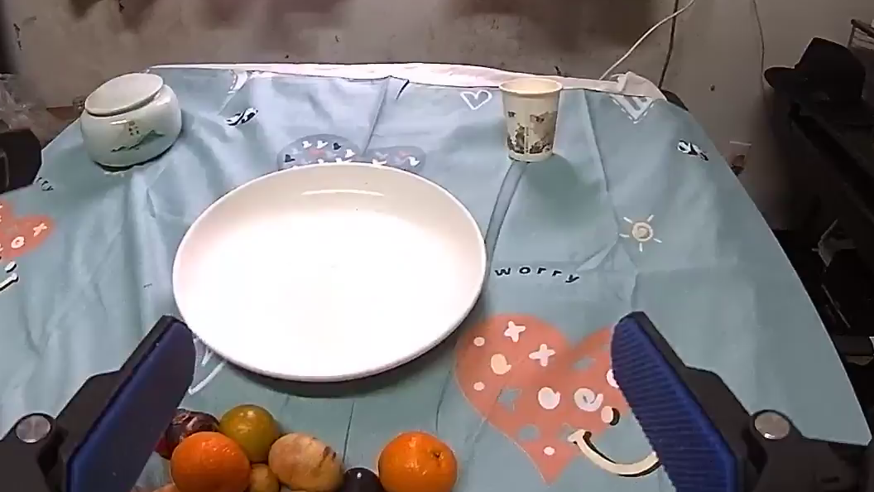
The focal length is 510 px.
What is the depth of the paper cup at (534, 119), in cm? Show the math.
Real size: about 5.8 cm
Edges: (505, 119), (556, 119)
Size in the image = 556 - 505 = 51 px
Depth = focal length * real size / size in the image = 510 * 5.8 / 51 = 58.0 cm
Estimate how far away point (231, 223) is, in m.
0.453
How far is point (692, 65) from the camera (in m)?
1.143
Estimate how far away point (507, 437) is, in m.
0.297
